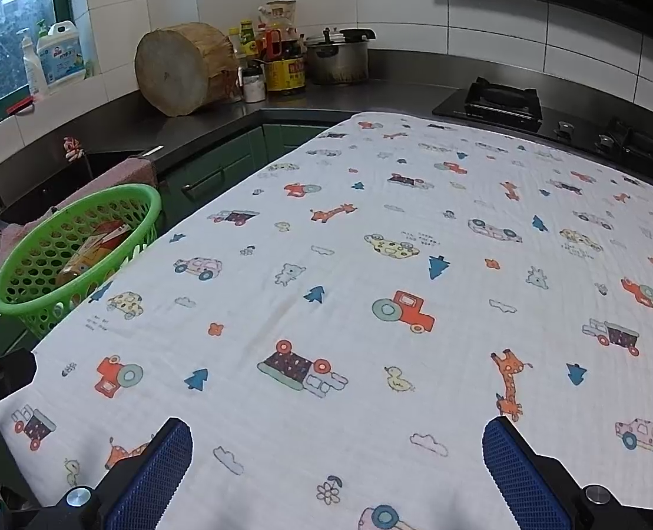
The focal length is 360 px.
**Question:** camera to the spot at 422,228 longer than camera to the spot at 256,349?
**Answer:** yes

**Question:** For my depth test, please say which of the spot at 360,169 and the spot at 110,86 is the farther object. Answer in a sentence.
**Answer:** The spot at 110,86 is farther.

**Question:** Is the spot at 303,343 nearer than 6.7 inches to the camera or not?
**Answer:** no

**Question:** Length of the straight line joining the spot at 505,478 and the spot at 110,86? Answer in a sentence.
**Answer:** I get 52.8 inches.

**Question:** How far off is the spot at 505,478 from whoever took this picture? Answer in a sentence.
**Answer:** I'd say 3.3 inches.

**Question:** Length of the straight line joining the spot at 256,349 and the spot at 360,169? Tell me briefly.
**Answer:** Straight line: 12.0 inches.

